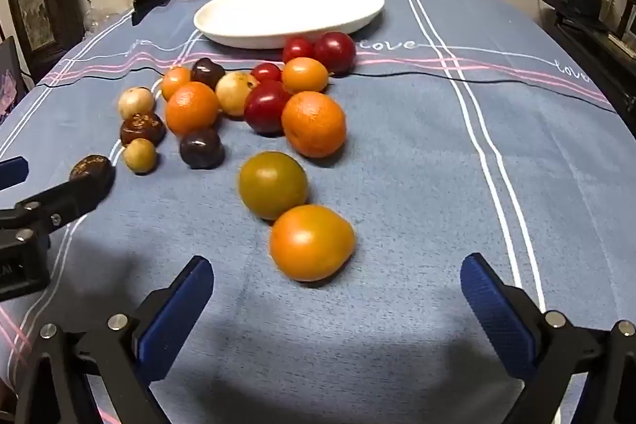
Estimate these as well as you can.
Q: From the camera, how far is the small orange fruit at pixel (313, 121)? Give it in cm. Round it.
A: About 18 cm
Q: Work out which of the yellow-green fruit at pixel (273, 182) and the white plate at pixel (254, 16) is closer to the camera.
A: The yellow-green fruit
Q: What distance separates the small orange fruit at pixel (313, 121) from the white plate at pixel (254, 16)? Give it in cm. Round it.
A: About 30 cm
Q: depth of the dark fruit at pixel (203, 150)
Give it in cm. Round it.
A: About 19 cm
